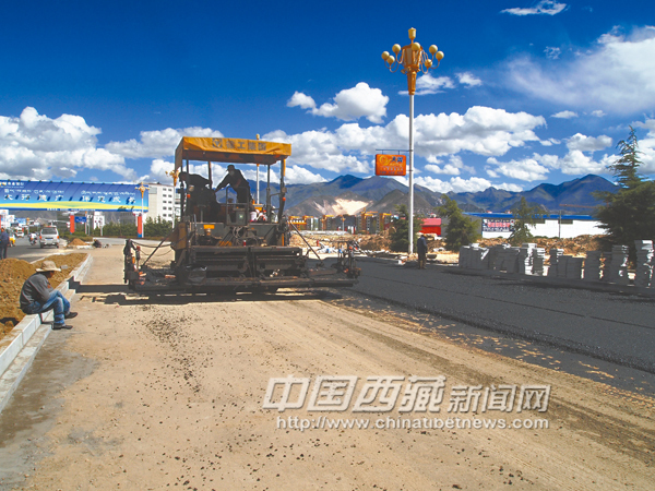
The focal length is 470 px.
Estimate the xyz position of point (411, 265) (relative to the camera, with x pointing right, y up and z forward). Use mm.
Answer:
(3909, -945, 22109)

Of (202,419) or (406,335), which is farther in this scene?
(406,335)

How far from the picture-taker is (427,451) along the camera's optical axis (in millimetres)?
3402

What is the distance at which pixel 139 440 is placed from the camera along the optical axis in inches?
139

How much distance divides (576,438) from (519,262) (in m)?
14.2

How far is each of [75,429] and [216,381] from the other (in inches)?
55.2

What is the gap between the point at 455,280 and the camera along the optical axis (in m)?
15.1

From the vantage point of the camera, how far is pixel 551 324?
7848 mm

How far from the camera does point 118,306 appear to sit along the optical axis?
9484mm

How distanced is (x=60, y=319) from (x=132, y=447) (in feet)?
15.3

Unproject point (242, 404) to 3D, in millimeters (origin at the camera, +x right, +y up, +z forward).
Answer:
(-756, -1420, 4223)

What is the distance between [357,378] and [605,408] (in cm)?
226

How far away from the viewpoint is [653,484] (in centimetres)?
296

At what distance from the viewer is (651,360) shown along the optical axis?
566cm

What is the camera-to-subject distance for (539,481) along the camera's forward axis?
300 centimetres

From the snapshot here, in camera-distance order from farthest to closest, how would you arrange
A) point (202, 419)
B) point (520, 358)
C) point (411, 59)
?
point (411, 59)
point (520, 358)
point (202, 419)

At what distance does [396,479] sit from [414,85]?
26.3 metres

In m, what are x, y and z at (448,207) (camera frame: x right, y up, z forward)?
(8.83, 2.76, 34.56)

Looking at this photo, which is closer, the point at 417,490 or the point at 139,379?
the point at 417,490

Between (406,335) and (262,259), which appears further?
(262,259)

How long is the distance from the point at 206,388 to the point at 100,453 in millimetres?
1331

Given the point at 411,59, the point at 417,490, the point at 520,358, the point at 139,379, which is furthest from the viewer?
the point at 411,59

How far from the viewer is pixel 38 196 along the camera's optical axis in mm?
59938
